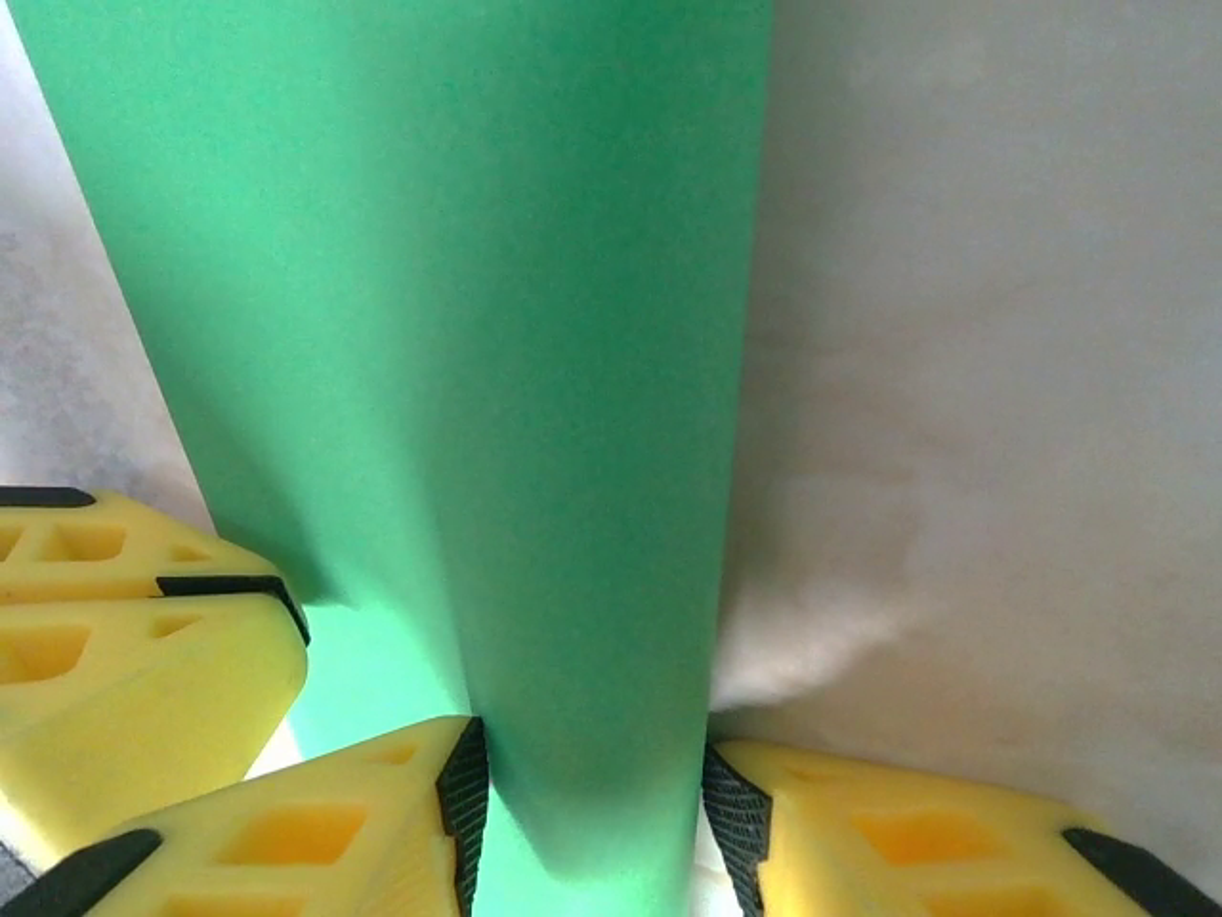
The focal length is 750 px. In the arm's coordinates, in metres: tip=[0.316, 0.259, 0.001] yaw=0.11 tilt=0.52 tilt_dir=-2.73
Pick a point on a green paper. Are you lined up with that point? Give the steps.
Green paper: pixel (430, 243)
Spot straight below the gripper: (616, 750)
Gap right in the image ≈ -0.016 m
Gap up in the image ≈ 0.062 m
Image right, in the arm's axes = (cos(yaw), sin(yaw)) = (cos(0.11), sin(0.11)) = (0.994, 0.110)
Image up, in the arm's axes = (-sin(yaw), cos(yaw)) = (-0.110, 0.994)
Move = gap right * image right + gap up * image up = -0.016 * (0.994, 0.110) + 0.062 * (-0.110, 0.994) = (-0.023, 0.060) m
Goal = tip + move = (0.316, 0.259) + (-0.023, 0.060) = (0.293, 0.319) m
Distance to move = sqrt((-0.023)^2 + 0.060^2) = 0.064 m
Lined up (within 0.02 m)? 0.064 >= 0.02, so no
